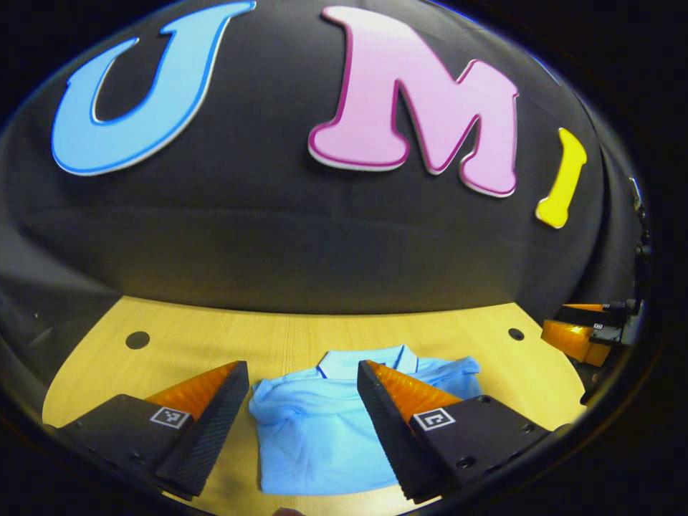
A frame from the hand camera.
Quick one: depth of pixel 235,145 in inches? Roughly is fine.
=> 8 inches.
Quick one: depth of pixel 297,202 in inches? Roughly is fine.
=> 10 inches.
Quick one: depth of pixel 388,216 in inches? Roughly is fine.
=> 12 inches.
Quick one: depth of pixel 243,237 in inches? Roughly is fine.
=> 11 inches.
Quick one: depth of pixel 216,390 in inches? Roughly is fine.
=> 3 inches.
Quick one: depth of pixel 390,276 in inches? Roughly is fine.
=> 15 inches.
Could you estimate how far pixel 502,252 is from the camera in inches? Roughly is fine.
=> 16 inches.
